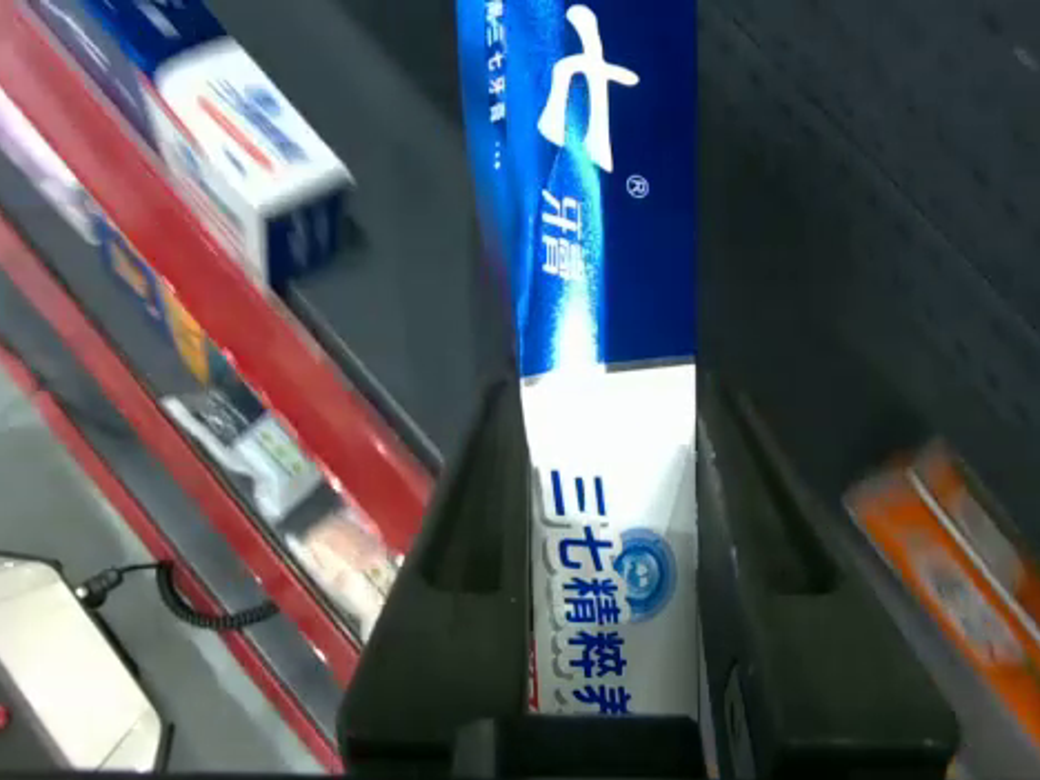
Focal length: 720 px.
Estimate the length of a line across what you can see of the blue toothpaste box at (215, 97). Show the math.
True size: about 5.5 cm
Opposite edges: (156, 149), (255, 63)
Size in the image = sqrt((255 - 156)^2 + (149 - 63)^2) = 131 px
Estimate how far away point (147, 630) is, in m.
1.020
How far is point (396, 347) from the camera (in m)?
0.317
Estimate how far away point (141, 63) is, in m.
0.266
